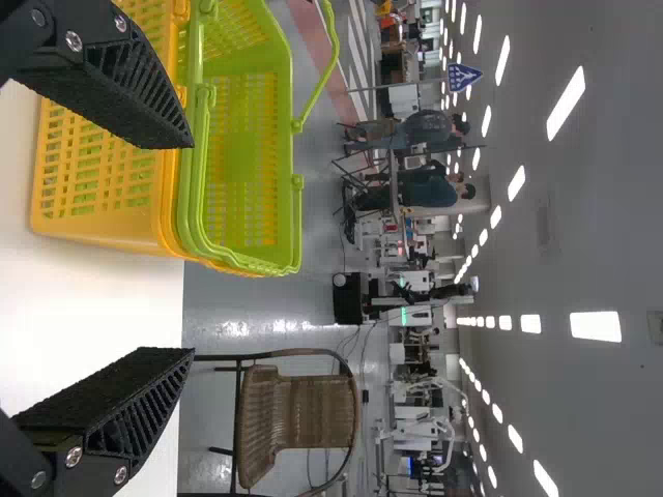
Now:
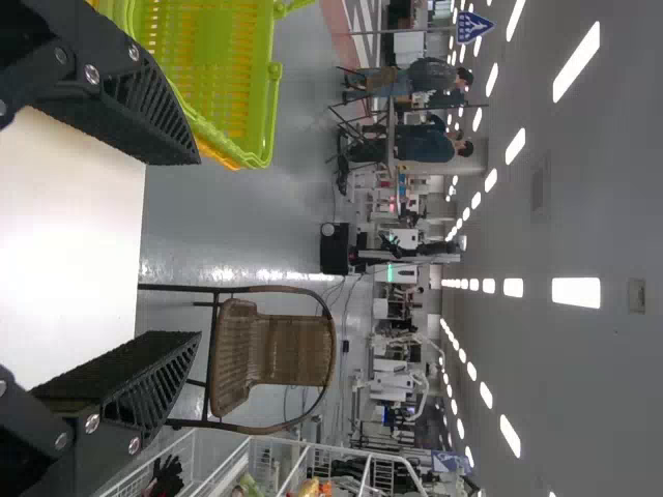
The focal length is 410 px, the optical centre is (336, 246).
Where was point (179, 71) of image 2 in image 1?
[214, 189]
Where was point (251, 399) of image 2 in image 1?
[277, 465]
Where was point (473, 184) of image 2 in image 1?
[479, 221]
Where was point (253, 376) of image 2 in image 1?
[278, 441]
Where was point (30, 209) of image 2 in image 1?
[93, 327]
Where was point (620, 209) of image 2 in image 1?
[628, 241]
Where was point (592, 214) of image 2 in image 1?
[600, 247]
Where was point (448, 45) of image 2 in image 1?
[440, 90]
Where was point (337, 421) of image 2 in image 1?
[362, 479]
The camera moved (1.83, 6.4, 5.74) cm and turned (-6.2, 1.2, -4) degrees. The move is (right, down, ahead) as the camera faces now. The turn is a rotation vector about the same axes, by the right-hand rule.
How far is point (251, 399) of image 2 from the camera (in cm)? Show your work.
In image 1: (277, 465)
Lens distortion: small
With the camera's turn undone = (277, 465) rotated by (6.2, -1.2, 4) degrees = (258, 407)
Shift in y = 407 - 399 = 8 px, too small to triangulate
Estimated depth ≈ 295.9 cm
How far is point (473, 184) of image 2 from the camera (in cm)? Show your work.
In image 1: (479, 221)
Lens distortion: small
With the camera's turn undone = (479, 221) rotated by (6.2, -1.2, 4) degrees = (474, 186)
Shift in y = 186 - 184 = 2 px, too small to triangulate
Estimated depth ≈ 823.2 cm
